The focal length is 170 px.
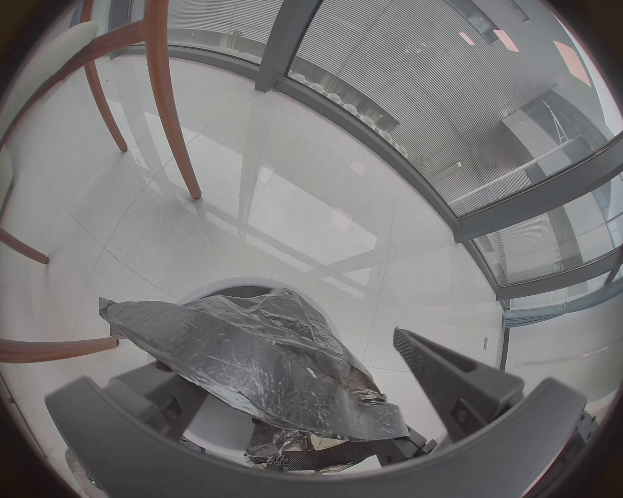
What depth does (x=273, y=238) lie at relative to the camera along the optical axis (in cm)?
40.6

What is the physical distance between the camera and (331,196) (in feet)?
1.682

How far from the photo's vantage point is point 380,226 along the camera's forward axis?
0.572 m

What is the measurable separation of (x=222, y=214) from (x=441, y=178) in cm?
107.7

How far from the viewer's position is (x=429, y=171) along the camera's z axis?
756mm

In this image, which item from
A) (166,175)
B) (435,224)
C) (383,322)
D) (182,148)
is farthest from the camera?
(435,224)

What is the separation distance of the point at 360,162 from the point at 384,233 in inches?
12.32

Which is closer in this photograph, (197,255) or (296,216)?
(197,255)

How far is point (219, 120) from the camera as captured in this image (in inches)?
16.48

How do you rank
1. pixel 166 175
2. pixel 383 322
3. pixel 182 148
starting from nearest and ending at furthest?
pixel 182 148 → pixel 166 175 → pixel 383 322

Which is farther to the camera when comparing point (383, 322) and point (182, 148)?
point (383, 322)

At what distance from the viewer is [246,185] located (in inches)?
16.08

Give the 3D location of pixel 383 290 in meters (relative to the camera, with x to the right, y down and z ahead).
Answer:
(0.230, 0.135, 0.508)

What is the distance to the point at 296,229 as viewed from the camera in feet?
1.431

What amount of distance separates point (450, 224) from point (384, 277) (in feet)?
2.514

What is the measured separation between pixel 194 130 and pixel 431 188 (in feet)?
3.626

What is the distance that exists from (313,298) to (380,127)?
0.809 m

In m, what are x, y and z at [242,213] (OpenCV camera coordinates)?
(-0.170, -0.087, 0.388)

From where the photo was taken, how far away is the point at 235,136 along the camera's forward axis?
42.8 cm

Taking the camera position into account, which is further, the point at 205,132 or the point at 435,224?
the point at 435,224

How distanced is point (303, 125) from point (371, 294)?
0.655 metres

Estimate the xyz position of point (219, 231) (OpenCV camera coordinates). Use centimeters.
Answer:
(-21.4, -4.0, 35.6)

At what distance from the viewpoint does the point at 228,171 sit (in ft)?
1.298
